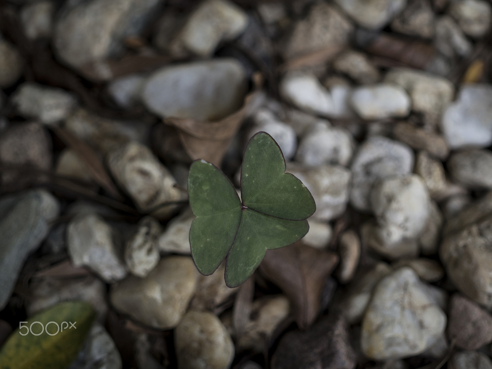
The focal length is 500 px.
Q: Going by depth from the camera, is the green clover leaf near (247, 217) the nearer one relative to the pebble near (196, 90)? Yes or no?
A: Yes
Q: Of the spot at (485, 10) and the spot at (352, 281), which lies nearer to the camera?
A: The spot at (352, 281)
Q: What's the camera depth reading for the dried brown leaf near (300, 276) in cm?
A: 18.5 cm
